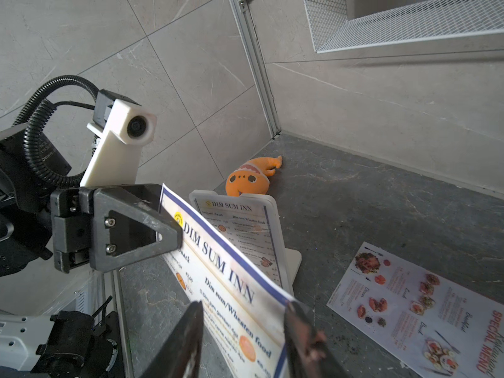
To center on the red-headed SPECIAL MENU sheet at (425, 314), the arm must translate right.
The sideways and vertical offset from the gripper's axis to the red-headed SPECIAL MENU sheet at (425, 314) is 26.5 cm to the right and 20.6 cm down.
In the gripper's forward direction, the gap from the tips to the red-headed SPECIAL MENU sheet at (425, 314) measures 14.3 cm.
